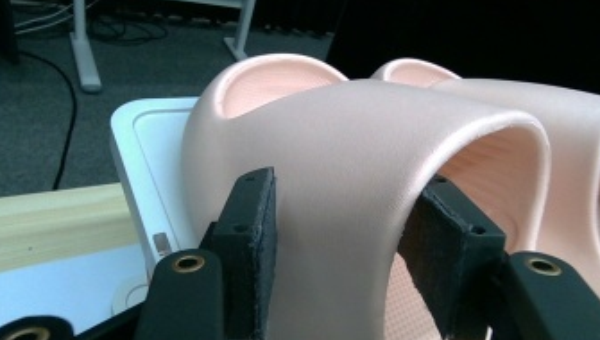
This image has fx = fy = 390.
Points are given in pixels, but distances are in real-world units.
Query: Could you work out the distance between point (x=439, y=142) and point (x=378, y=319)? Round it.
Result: Somewhere around 0.04 m.
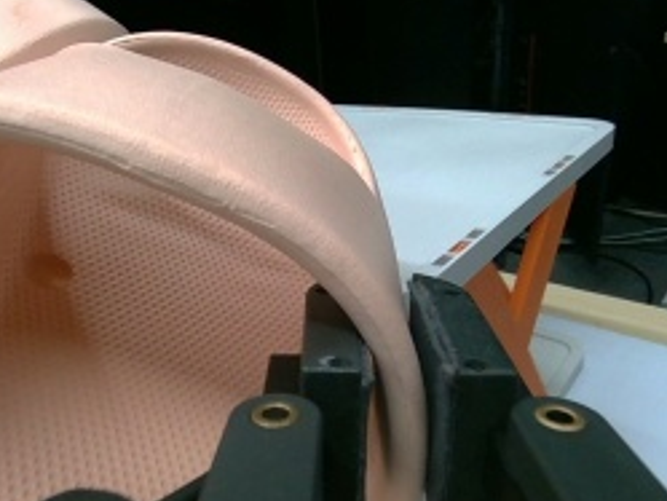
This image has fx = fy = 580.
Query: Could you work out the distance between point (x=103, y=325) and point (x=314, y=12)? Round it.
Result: Somewhere around 1.52 m.
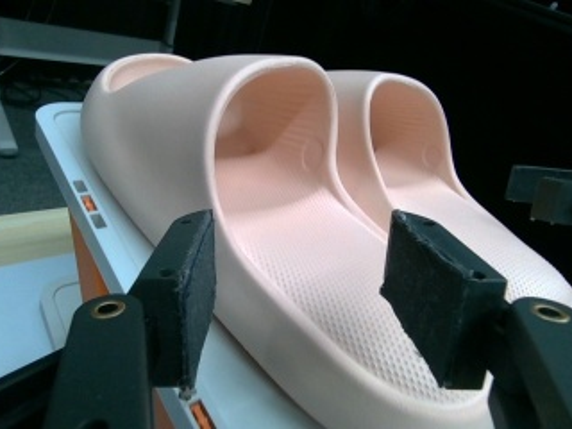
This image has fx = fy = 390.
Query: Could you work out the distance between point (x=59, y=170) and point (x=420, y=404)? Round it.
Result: Somewhere around 0.18 m.
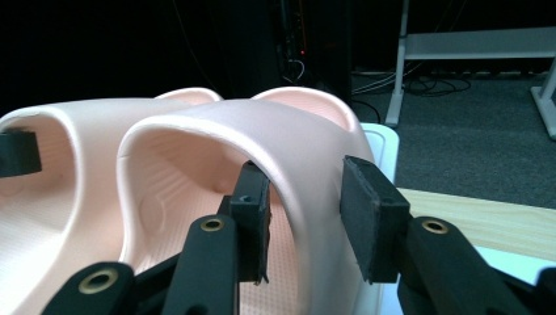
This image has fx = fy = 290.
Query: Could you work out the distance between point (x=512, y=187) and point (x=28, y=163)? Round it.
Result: Somewhere around 1.53 m.
